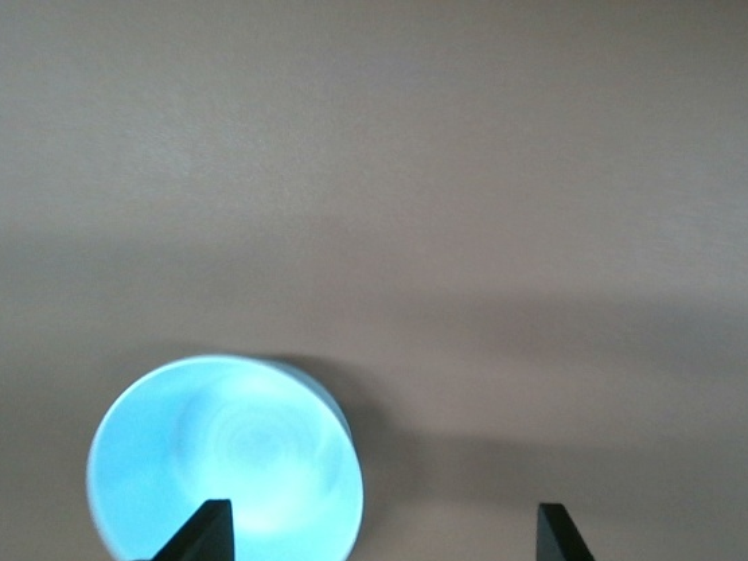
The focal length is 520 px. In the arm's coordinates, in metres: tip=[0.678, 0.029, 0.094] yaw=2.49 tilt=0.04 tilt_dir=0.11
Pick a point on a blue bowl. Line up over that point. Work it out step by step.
Blue bowl: at (228, 484)
Spot straight below the gripper: (406, 417)
Gap right in the picture ≈ -0.089 m
Gap up in the picture ≈ -0.033 m
Picture right, in the arm's axes = (cos(yaw), sin(yaw)) = (cos(2.49), sin(2.49)) = (-0.795, 0.606)
Picture up, in the arm's axes = (-sin(yaw), cos(yaw)) = (-0.606, -0.795)
Move = gap right * picture right + gap up * picture up = -0.089 * (-0.795, 0.606) + (-0.033) * (-0.606, -0.795) = (0.091, -0.028) m
New position = tip + move = (0.678, 0.029) + (0.091, -0.028) = (0.769, 0.001) m
Length of the move = sqrt(0.091^2 + (-0.028)^2) = 0.095 m
Lined up already (within 0.02 m)? 0.095 >= 0.02, so no
